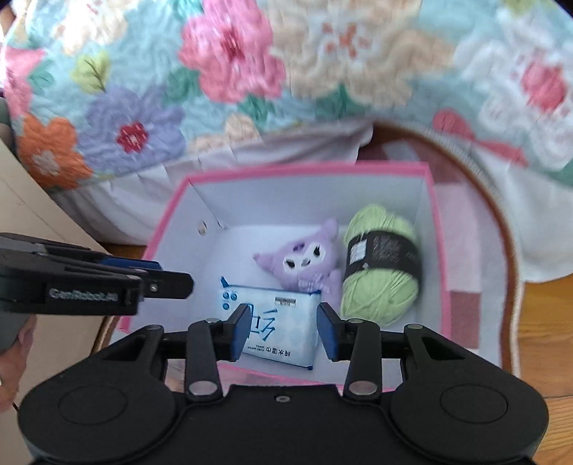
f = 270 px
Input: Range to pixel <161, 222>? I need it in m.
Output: 0.285
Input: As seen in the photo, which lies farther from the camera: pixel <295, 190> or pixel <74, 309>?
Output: pixel <295, 190>
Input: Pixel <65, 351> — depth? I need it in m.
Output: 0.280
